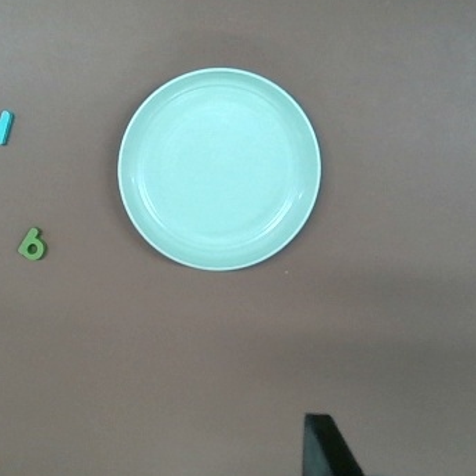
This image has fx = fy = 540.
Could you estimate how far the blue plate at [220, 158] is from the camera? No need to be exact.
~0.54 m.
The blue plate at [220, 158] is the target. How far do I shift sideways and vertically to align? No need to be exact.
0.05 m to the right and 0.09 m up.
